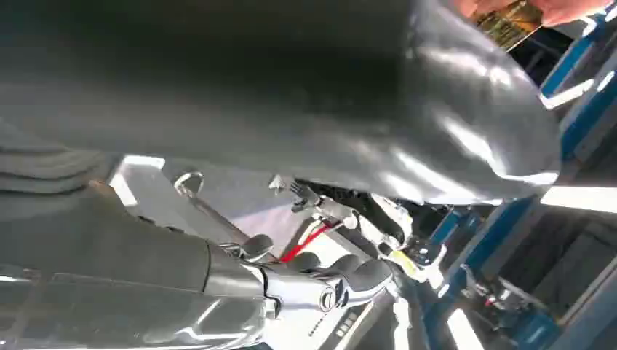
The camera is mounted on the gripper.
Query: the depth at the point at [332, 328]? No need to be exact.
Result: 21 feet from the camera.
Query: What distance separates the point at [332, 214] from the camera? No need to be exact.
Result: It's 6 feet away.
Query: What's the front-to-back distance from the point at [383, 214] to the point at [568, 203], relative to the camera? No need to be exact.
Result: 2 feet.
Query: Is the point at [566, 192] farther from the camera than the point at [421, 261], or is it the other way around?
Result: the point at [566, 192]
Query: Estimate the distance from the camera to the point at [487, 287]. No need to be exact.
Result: Approximately 6 feet.
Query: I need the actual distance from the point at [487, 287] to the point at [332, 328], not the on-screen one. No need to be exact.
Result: My estimate is 17 feet.
